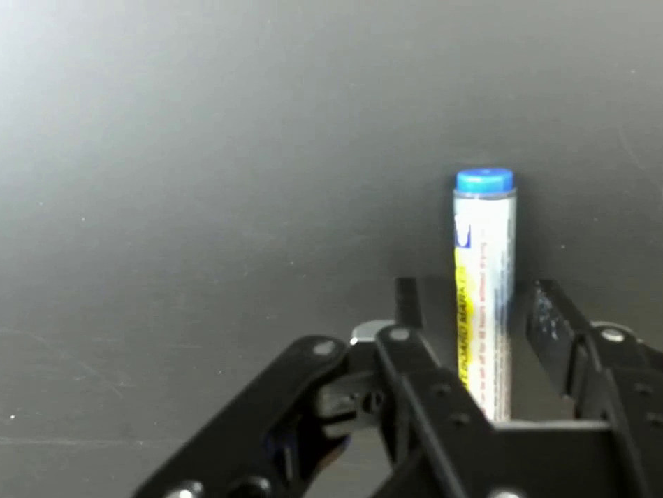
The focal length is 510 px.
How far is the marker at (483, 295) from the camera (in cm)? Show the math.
Physical span ≈ 1.8 cm
Endpoints: (456, 295), (511, 295)
Span in pixels = 511 − 456 = 55 px
Distance = focal length × physical span / span in pixels = 510 × 1.8 / 55 = 16.7 cm
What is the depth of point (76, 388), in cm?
20.0
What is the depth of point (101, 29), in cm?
15.9
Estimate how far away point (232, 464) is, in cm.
8.4
